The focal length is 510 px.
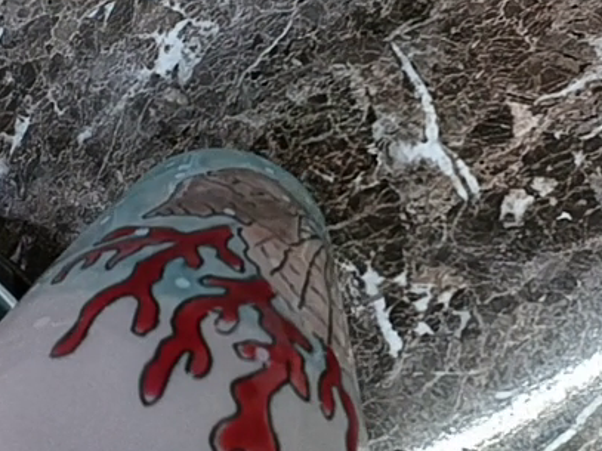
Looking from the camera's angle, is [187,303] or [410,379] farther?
[410,379]

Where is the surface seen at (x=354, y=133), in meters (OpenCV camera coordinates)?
(0.021, -0.037, 0.201)

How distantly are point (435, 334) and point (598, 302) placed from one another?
0.074m

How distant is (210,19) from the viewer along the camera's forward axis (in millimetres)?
206

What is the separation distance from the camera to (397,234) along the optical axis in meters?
0.202

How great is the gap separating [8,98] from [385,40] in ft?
0.613

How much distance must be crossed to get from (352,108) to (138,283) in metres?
0.141

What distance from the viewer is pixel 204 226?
0.342 feet

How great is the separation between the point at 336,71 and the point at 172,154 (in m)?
0.078

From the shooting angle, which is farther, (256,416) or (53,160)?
(53,160)

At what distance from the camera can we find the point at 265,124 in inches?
8.11

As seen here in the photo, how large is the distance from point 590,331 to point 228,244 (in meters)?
0.173

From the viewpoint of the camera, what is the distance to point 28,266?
229 mm

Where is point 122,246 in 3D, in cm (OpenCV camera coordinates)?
(-3.4, 0.4, 9.2)

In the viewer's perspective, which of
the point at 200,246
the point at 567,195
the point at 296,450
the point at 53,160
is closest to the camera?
the point at 296,450

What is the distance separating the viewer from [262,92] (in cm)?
20.5

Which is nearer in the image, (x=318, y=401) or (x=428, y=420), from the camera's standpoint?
(x=318, y=401)

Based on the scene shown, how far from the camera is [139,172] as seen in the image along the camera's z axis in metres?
0.216

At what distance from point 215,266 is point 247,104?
0.129 metres

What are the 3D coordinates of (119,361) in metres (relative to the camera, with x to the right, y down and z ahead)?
(-0.025, 0.018, 0.065)

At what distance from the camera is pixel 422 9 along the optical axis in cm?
19.3

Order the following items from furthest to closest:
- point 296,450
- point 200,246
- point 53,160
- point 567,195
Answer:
1. point 53,160
2. point 567,195
3. point 200,246
4. point 296,450

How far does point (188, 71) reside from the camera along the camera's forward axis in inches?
8.23
